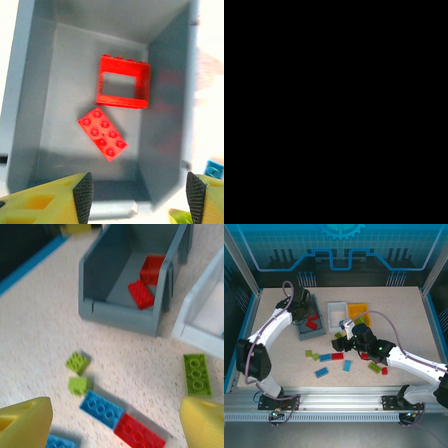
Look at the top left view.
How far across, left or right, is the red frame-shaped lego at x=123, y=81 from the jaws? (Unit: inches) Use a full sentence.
Seen from the wrist camera, the red frame-shaped lego at x=123, y=81 is offset from the fingertips by 1.0 inches to the left.
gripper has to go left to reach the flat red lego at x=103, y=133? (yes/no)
Yes.
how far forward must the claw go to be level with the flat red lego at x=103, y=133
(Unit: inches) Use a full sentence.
The flat red lego at x=103, y=133 lies ahead of the gripper tips, along the gripper axis, by 5.1 inches.
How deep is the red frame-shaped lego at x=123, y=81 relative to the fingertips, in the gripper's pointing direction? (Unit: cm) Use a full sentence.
The gripper's remaining advance to be level with the red frame-shaped lego at x=123, y=81 is 19.1 centimetres.
